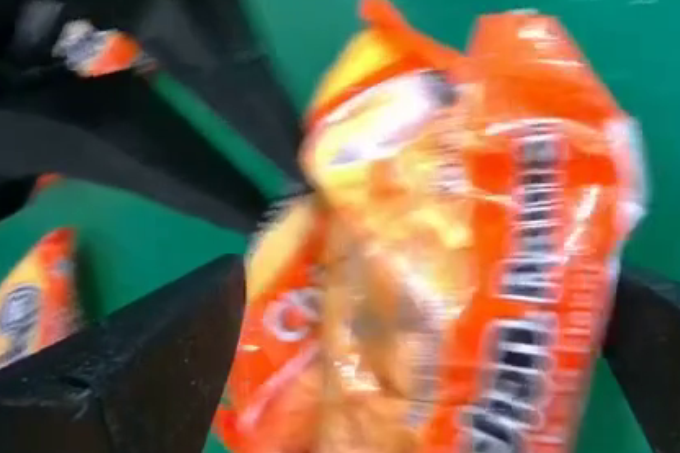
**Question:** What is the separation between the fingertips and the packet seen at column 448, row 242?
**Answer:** 13 mm

